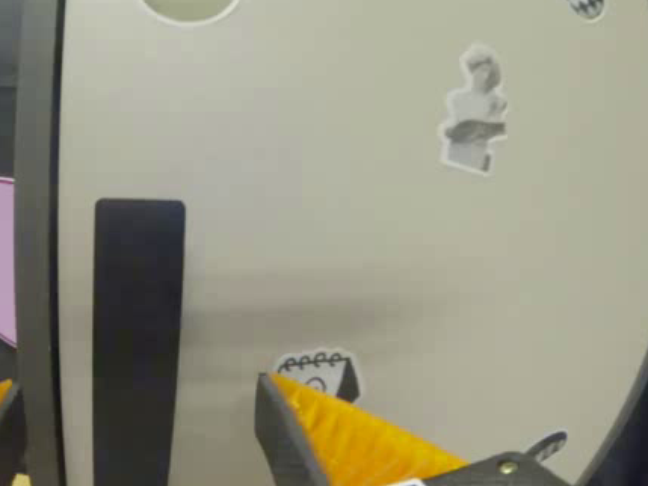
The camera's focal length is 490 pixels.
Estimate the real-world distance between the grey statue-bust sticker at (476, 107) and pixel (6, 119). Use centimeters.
60.1
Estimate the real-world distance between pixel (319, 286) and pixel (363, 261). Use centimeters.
1.8
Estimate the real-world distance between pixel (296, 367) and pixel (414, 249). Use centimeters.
6.3
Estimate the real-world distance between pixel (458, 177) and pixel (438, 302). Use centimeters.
5.3
